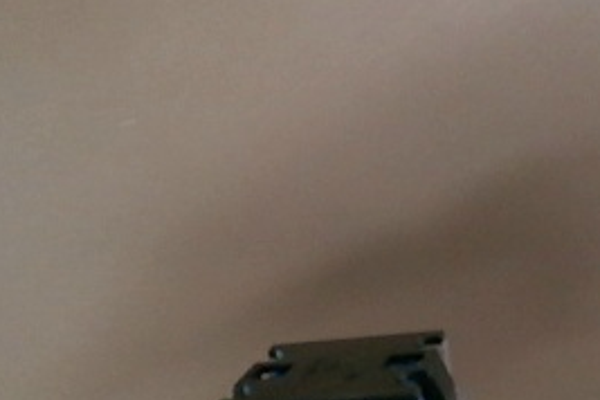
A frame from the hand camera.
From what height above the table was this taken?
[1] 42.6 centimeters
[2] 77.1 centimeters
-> 1
